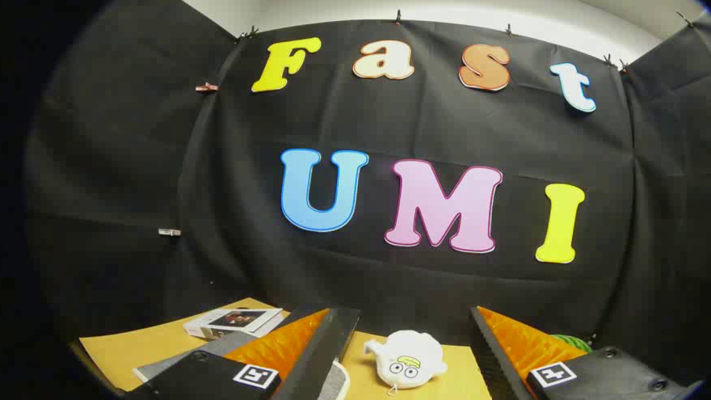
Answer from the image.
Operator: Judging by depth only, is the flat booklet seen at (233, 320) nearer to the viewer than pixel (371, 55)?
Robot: yes
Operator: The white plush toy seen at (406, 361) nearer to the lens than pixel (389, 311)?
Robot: yes
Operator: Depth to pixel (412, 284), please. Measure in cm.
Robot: 77.6 cm
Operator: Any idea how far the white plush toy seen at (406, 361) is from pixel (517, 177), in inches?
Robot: 27.4 in
